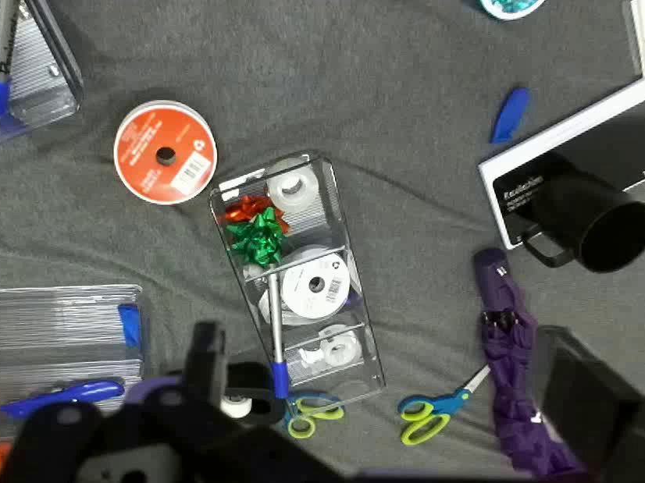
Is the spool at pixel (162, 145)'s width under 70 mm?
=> no
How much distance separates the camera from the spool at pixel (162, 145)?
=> 55.7 cm
